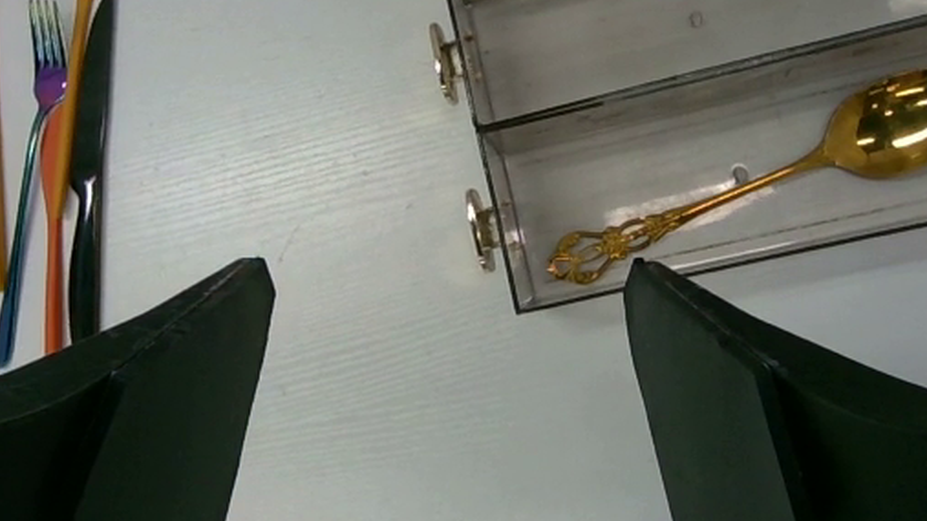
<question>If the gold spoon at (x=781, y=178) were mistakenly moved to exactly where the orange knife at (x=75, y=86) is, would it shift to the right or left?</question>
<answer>Left.</answer>
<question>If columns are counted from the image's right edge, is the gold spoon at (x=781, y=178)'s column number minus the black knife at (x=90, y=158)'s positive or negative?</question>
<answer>Negative.</answer>
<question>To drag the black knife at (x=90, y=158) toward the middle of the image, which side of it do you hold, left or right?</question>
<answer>Right.</answer>
